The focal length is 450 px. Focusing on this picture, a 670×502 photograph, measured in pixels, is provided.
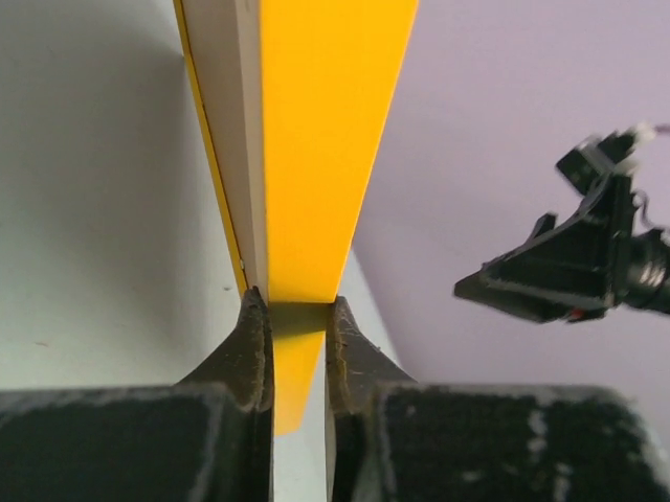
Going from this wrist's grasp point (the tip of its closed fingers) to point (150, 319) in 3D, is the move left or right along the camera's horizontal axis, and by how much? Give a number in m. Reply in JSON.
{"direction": "left", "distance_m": 0.130}

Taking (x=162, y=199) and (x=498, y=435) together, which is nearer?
(x=498, y=435)

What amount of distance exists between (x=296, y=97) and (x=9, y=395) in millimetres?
59

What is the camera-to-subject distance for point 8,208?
265 millimetres

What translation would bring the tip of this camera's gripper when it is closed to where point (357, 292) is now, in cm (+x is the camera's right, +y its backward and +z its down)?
(4.3, -56.4, 4.7)

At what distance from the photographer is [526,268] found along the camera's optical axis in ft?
1.074

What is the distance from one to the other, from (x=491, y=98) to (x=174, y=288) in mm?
581

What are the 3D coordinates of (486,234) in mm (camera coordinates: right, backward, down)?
(242, -733, -26)

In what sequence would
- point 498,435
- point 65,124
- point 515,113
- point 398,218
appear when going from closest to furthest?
point 498,435, point 65,124, point 515,113, point 398,218

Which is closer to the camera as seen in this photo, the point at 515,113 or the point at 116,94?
the point at 116,94

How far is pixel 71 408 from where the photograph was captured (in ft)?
0.107

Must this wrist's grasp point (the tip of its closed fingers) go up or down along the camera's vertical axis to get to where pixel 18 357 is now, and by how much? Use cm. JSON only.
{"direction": "down", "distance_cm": 4.0}

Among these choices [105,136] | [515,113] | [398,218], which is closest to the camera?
[105,136]

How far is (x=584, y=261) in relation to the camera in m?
0.328

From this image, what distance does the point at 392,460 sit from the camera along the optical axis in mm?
31

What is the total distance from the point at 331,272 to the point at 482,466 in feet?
0.283

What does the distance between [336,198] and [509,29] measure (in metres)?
0.735

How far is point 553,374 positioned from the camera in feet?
2.341

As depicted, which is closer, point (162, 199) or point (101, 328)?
point (101, 328)

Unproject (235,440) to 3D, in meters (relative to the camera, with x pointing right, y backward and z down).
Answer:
(-0.008, -0.036, 0.015)

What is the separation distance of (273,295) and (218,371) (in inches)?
1.46

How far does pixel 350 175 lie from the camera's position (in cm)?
9.1

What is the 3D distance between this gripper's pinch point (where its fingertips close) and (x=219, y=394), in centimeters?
11.5

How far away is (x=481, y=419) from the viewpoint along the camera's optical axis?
0.110ft

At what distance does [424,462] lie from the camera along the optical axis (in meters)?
0.031

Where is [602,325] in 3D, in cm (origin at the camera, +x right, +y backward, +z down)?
(39.7, -68.3, 11.1)

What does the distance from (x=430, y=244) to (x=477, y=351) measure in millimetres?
194
